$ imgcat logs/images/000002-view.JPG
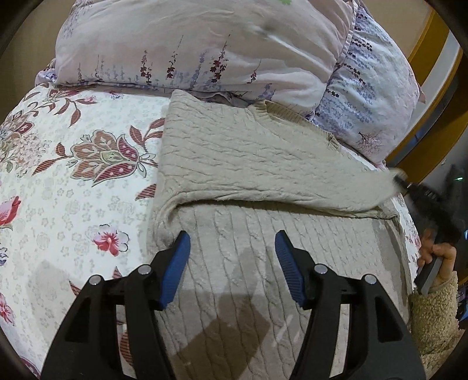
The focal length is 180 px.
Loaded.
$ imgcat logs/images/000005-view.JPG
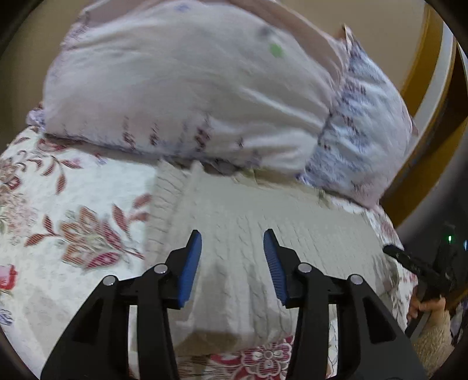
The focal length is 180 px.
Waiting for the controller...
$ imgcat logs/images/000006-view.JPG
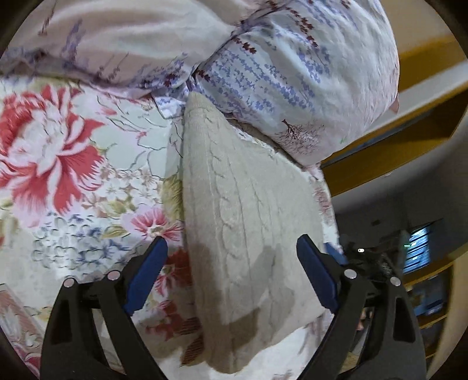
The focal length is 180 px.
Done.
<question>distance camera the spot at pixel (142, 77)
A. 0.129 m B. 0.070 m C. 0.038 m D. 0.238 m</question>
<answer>A</answer>
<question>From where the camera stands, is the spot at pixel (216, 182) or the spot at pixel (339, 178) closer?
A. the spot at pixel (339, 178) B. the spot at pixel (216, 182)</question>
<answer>B</answer>
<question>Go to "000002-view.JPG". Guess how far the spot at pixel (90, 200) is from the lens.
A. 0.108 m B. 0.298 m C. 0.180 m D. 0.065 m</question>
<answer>A</answer>
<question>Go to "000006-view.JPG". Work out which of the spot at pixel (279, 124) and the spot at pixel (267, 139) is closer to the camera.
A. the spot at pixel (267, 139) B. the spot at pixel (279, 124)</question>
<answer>B</answer>
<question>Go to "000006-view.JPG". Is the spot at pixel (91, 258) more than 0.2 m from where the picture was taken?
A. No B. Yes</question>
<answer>A</answer>
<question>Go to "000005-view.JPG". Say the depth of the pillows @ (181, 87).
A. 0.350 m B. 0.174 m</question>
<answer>B</answer>
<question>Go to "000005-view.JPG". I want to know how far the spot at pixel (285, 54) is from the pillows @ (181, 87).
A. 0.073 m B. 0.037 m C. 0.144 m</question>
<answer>C</answer>
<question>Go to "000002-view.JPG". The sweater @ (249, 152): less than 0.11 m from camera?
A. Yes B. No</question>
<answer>B</answer>
